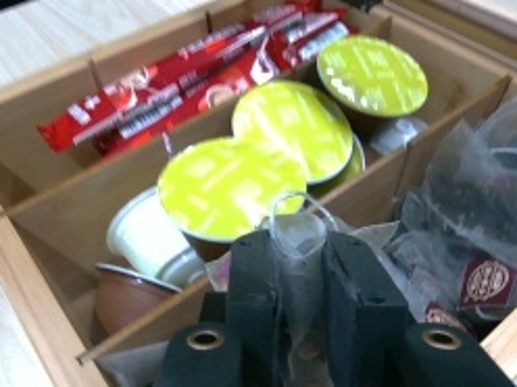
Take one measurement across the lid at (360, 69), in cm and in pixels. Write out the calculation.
True span ≈ 5.2 cm
Endpoints: (322, 50), (424, 102)
Apparent span = sqrt((424 - 322)^2 + (102 - 50)^2) = 114 px
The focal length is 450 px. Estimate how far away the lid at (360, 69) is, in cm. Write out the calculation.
Depth = focal length * true span / apparent span = 450 * 5.2 / 114 = 20.5 cm
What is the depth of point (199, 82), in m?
0.213
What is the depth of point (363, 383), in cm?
7.7
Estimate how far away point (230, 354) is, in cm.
6.7
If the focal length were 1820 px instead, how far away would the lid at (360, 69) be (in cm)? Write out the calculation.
Depth = focal length * true span / apparent span = 1820 * 5.2 / 114 = 83.0 cm
